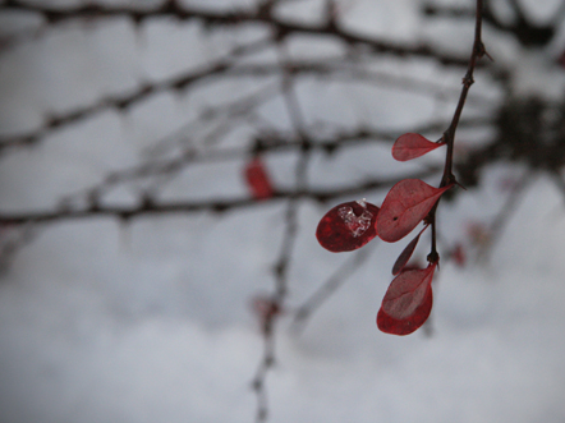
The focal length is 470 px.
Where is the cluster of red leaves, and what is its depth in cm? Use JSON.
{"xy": [390, 230], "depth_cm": 10.7}
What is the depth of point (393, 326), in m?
0.115
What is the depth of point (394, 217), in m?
0.107
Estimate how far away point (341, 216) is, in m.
0.112
